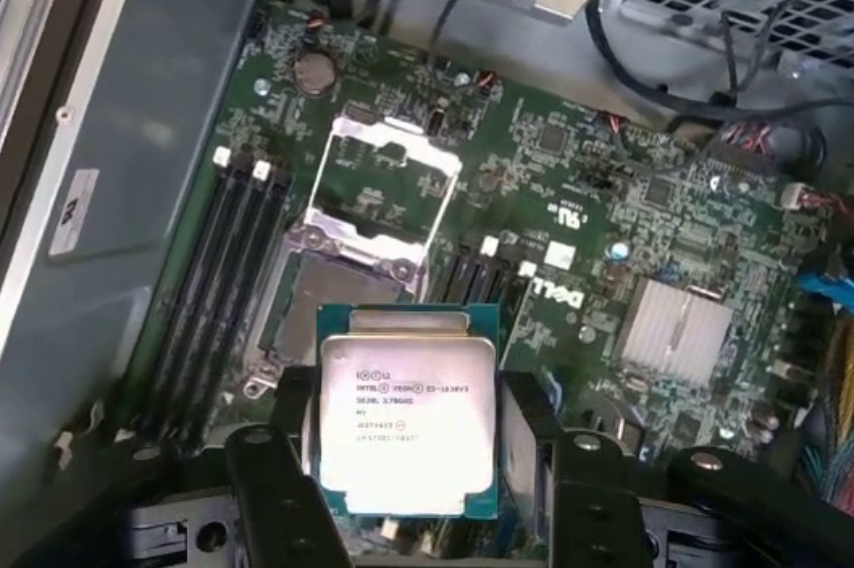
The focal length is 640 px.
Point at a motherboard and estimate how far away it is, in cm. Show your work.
Pixel: (375, 171)
Edge pixels: (185, 207), (806, 402)
Apparent size = sqrt((806 - 185)^2 + (402 - 207)^2) = 651 px
Physical size: about 32.1 cm
Distance = focal length * physical size / apparent size = 640 * 32.1 / 651 = 31.6 cm
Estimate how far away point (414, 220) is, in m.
0.319
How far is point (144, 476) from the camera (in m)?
0.099
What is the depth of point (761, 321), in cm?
31.4
